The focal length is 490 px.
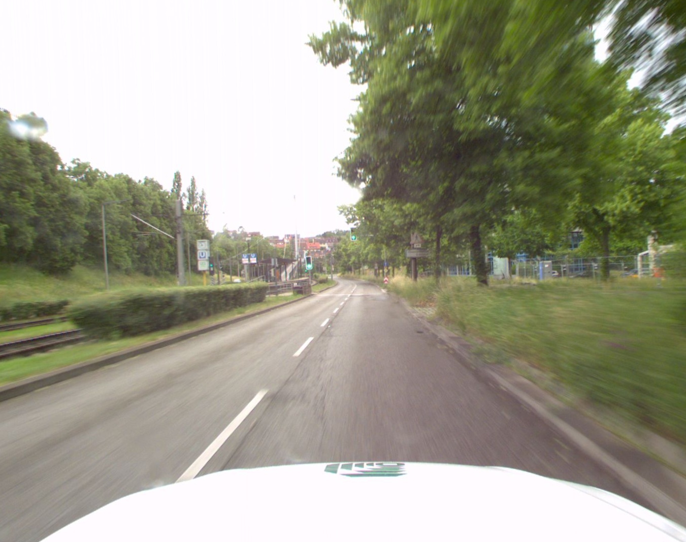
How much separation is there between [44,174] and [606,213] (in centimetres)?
5023

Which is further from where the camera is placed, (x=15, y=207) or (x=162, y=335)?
(x=15, y=207)

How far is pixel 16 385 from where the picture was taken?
22.4 feet

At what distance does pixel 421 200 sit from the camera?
1664cm

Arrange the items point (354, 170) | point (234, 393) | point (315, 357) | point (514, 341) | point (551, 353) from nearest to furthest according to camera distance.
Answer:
point (551, 353) < point (234, 393) < point (514, 341) < point (315, 357) < point (354, 170)

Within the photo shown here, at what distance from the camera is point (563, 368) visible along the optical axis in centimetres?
528

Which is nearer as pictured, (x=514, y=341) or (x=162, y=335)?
(x=514, y=341)

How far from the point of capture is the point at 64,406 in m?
6.20

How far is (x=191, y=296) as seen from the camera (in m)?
17.5

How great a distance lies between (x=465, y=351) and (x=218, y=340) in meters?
6.38

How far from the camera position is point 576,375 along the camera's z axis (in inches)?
198

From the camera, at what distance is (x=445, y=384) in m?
6.88

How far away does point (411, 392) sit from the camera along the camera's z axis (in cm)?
650

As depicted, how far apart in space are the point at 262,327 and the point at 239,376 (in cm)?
810

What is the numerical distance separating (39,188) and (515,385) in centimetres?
5352

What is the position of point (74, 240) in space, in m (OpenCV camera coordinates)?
(-28.66, -3.27, 53.88)

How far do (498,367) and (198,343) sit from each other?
749cm

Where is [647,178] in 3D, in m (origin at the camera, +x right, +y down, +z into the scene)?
(17.21, -5.13, 27.26)

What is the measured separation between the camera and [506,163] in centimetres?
1153

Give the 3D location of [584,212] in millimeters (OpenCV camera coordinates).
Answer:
(14262, -3402, 28534)

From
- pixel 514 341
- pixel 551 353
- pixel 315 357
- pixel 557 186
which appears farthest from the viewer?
pixel 557 186

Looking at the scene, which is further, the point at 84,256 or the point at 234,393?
the point at 84,256

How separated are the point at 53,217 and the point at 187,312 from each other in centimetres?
4089
